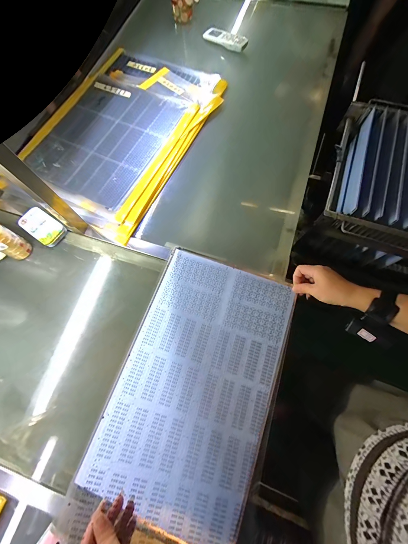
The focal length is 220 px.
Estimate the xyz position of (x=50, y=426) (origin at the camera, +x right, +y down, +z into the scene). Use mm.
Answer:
(-311, 314, 456)

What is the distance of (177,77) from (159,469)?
3.286ft

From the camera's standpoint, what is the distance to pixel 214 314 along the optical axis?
19.21 inches

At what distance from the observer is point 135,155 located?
2.051 ft

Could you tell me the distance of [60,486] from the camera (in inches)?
16.45

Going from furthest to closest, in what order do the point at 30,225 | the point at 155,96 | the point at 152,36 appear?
1. the point at 152,36
2. the point at 155,96
3. the point at 30,225

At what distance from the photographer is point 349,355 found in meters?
0.610

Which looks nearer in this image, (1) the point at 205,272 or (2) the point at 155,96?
(1) the point at 205,272

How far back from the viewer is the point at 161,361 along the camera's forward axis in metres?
0.437

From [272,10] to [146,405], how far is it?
55.87 inches

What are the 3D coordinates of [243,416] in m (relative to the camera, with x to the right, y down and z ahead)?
(0.075, 0.276, 0.429)

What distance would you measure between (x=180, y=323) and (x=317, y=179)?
0.791 metres

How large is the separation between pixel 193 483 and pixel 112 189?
0.649 metres

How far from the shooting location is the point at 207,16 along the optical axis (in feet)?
2.822

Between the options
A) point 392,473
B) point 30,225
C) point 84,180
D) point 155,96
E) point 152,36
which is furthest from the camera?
point 152,36

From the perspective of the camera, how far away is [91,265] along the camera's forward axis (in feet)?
1.787

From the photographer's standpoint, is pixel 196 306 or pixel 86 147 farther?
pixel 86 147

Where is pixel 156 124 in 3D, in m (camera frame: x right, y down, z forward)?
(-0.138, -0.431, 0.658)

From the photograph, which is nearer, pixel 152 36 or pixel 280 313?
pixel 280 313

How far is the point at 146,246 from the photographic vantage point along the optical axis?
0.549 m

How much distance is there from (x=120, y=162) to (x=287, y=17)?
93.4 cm

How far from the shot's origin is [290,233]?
0.555 m

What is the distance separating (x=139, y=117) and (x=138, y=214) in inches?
12.76
